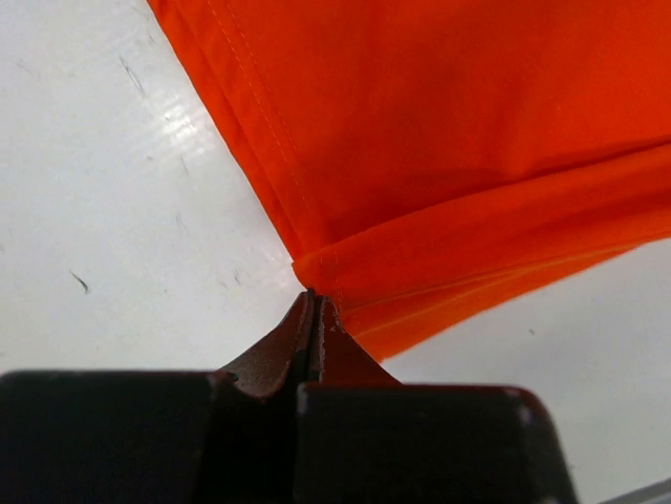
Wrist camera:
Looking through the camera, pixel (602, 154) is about 18.6 centimetres away.
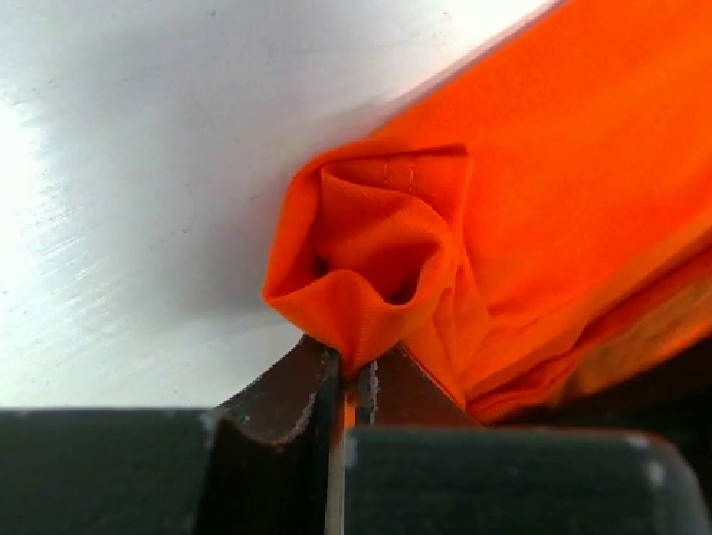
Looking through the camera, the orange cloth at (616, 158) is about 15.6 centimetres away.
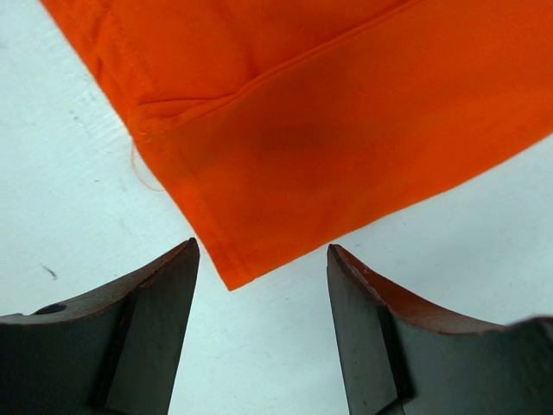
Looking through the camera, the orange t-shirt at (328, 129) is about 19.3 centimetres away.
